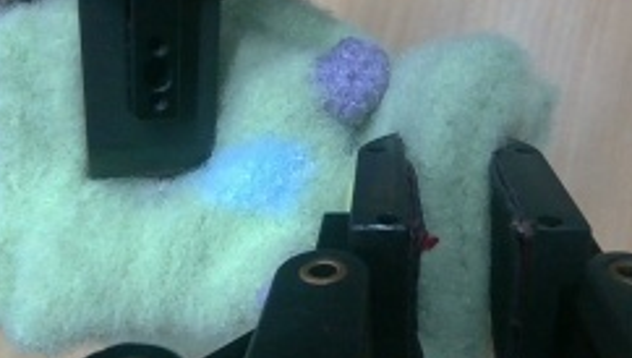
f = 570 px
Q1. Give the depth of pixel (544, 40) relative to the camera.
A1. 26.7 cm

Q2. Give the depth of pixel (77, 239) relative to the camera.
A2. 13.2 cm

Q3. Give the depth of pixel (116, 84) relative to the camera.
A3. 11.6 cm

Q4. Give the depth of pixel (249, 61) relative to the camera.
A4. 14.4 cm

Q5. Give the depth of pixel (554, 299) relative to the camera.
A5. 6.8 cm

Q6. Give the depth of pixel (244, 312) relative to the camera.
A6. 9.7 cm

